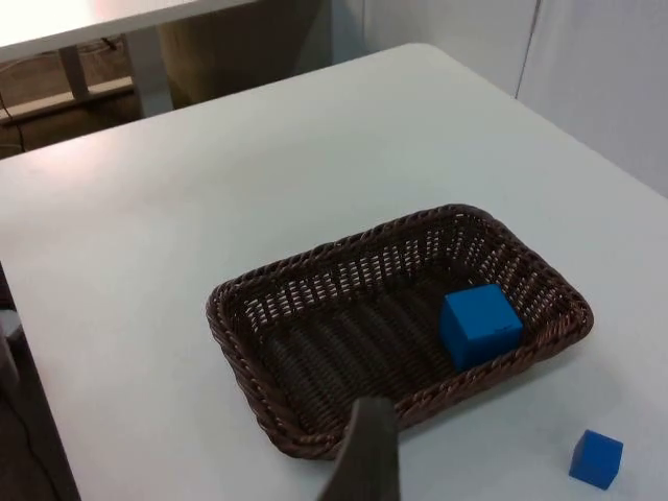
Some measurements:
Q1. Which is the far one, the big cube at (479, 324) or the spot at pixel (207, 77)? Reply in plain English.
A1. Farther: the spot at pixel (207, 77)

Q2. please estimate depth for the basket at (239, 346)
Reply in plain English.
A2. Around 0.505 m.

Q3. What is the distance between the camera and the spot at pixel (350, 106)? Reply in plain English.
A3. Its depth is about 0.898 m.

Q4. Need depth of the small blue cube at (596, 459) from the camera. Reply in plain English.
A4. It's roughly 0.486 m from the lens.

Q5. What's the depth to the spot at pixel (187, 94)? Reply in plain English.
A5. I'd estimate 2.160 m.

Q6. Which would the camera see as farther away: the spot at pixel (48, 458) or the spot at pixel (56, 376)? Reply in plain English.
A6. The spot at pixel (48, 458) is the more distant one.

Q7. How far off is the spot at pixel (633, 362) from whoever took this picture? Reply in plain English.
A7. About 0.586 m.

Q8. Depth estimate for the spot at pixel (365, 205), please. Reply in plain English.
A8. The depth is 0.742 m.

